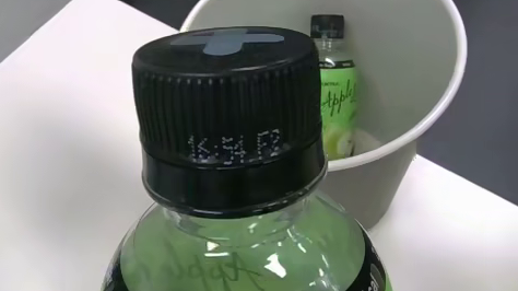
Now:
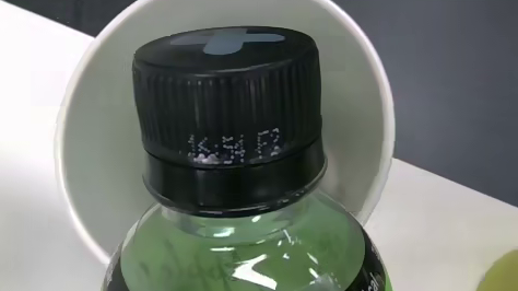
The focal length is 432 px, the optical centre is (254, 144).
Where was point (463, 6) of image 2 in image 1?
out of view
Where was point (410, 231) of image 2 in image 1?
[460, 239]
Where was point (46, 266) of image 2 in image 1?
[106, 215]
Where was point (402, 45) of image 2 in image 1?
[462, 135]
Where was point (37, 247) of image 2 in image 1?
[102, 198]
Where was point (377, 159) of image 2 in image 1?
[447, 81]
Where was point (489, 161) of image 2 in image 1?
out of view
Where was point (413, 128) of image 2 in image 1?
hidden
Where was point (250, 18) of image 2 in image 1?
out of view
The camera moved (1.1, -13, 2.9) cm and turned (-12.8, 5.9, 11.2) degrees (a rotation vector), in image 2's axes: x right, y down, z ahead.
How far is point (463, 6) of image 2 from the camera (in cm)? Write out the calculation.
In image 1: out of view, so can't triangulate
Depth by eye ≈ 123.9 cm
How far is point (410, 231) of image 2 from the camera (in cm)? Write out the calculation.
In image 1: (460, 239)
Lens distortion: small
Corrected for the turn = (460, 239) rotated by (12.8, -5.9, -11.2) degrees = (410, 105)
Disparity in y = 105 - 231 = -126 px
Pixels from centre = 105 - 144 = -39 px
Depth = (focal length · move down - pixels from centre · move ahead) / disparity = (432 · (-13) - (-39) · 2.9) / (-126) = (-5616 - (-113.1)) / (-126) = -5502.9 / (-126) = 43.7 cm
